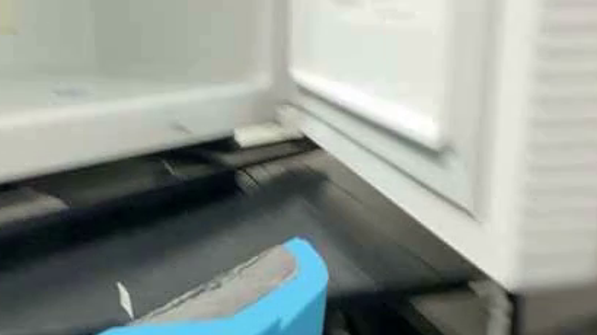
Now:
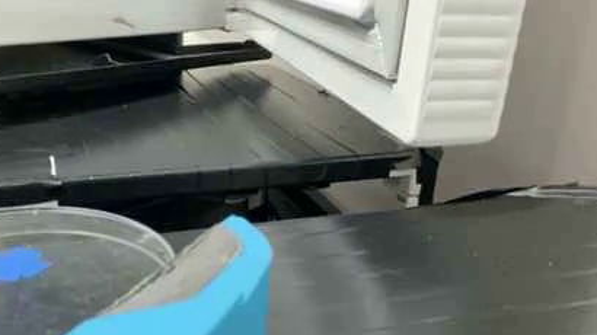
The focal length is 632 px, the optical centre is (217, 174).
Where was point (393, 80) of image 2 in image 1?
[479, 216]
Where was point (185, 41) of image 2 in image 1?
[241, 138]
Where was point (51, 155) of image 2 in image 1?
[121, 284]
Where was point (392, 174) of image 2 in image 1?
[471, 284]
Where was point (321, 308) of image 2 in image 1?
out of view
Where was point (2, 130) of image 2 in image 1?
[71, 255]
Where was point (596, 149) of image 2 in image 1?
out of view
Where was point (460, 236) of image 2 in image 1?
out of view
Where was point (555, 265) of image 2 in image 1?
out of view
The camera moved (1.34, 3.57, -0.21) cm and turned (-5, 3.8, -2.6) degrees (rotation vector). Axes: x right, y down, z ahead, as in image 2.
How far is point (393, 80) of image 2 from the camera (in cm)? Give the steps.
Match in image 1: (479, 216)
Lens distortion: small
Corrected for the turn = (479, 216) rotated by (5, -3.8, 2.6) degrees = (430, 171)
Shift in y = 171 − 80 = 91 px
Pixels from centre = 171 − 174 = -3 px
Depth = (focal length × move down − pixels from centre × move ahead) / shift = (632 × 3.57 − (-3) × (-0.21)) / 91 = (2256.24 − 0.63) / 91 = 2255.61 / 91 = 24.8 cm
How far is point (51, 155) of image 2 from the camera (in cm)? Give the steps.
Match in image 1: (121, 284)
Lens distortion: small
Corrected for the turn = (121, 284) rotated by (5, -3.8, 2.6) degrees = (75, 223)
Shift in y = 223 − 155 = 68 px
Pixels from centre = 223 − 174 = 49 px
Depth = (focal length × move down − pixels from centre × move ahead) / shift = (632 × 3.57 − 49 × (-0.21)) / 68 = (2256.24 − (-10.29)) / 68 = 2266.53 / 68 = 33.3 cm
